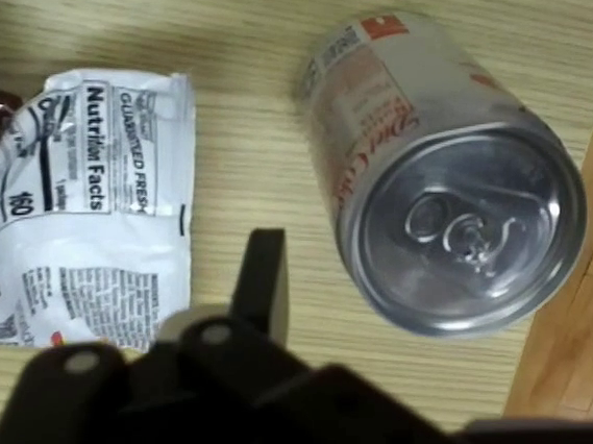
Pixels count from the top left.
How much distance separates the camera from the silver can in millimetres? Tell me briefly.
The silver can is at a depth of 163 mm.
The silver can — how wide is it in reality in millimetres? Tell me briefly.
The silver can is approximately 53 mm in width.
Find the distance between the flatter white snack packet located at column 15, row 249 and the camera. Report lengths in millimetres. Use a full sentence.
The depth at the flatter white snack packet located at column 15, row 249 is 234 mm.
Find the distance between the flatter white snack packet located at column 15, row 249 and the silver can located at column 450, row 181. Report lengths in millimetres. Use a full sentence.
The segment joining the flatter white snack packet located at column 15, row 249 and the silver can located at column 450, row 181 has a length of 145 mm.
